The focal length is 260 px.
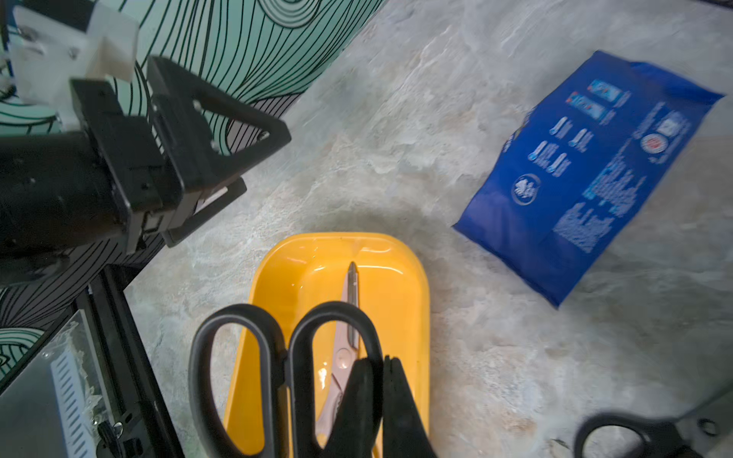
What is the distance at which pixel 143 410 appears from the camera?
0.988ft

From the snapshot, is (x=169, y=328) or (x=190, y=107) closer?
(x=190, y=107)

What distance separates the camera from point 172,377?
310 millimetres

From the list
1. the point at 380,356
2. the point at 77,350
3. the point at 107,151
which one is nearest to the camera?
the point at 380,356

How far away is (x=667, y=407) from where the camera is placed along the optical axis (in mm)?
188

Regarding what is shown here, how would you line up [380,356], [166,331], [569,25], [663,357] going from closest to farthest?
[380,356] < [663,357] < [569,25] < [166,331]

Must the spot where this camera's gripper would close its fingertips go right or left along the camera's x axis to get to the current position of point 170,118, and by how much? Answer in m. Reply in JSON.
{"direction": "left", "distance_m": 0.105}

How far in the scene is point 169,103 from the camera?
137 mm

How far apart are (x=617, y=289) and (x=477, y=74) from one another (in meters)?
0.246

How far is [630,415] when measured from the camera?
192 millimetres

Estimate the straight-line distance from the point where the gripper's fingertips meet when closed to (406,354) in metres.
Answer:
0.158

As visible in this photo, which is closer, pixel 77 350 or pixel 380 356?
pixel 380 356

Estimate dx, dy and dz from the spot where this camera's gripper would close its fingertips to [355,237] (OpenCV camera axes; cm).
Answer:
(-1.3, -4.2, 13.1)

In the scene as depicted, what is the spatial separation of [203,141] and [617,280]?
1.061 feet

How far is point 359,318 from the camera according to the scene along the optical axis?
0.308 feet

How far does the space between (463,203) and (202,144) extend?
226 millimetres

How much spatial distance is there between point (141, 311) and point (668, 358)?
1.841 ft

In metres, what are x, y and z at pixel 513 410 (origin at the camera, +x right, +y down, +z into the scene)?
(0.118, 0.141, 0.211)

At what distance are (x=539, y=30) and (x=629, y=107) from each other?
0.135m

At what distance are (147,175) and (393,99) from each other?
27.2 cm

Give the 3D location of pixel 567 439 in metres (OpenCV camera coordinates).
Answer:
(0.152, 0.153, 0.197)

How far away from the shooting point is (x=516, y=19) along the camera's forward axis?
12.10 inches

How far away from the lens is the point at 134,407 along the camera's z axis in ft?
0.996

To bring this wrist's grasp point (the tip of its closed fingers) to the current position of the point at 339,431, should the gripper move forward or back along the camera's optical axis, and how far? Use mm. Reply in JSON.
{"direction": "back", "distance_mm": 32}

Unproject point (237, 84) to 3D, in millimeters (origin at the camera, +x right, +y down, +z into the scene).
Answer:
(-198, -199, 386)

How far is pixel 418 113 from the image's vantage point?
0.309m

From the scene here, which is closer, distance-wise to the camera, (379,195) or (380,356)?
(380,356)
